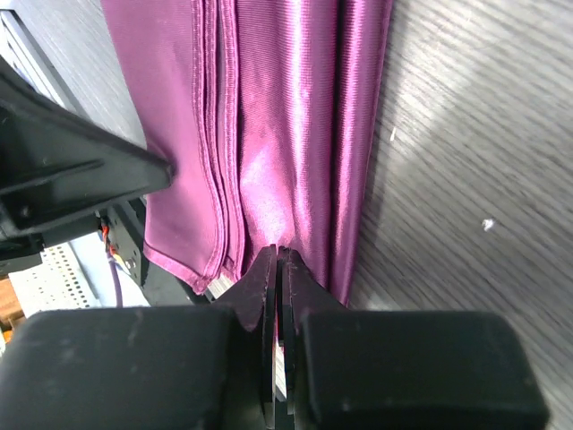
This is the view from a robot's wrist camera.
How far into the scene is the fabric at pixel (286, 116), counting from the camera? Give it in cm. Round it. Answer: 11 centimetres
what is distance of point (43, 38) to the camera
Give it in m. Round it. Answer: 0.34 metres
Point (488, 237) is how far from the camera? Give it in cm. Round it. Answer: 9 centimetres
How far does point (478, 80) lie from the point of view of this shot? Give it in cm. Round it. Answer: 8 centimetres
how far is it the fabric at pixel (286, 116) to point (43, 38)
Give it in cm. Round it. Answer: 36 centimetres
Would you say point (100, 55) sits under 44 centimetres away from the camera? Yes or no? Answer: Yes
